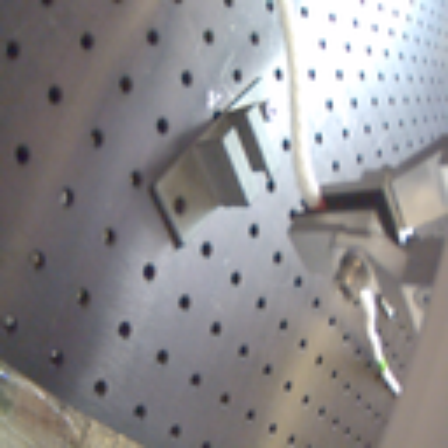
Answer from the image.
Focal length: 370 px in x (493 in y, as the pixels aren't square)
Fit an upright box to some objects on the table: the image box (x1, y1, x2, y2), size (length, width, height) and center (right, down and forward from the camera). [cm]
gray metal bracket: [154, 84, 280, 245]; [7.9, 3.8, 2.8]; [0.5, -2.2, 18.8] cm

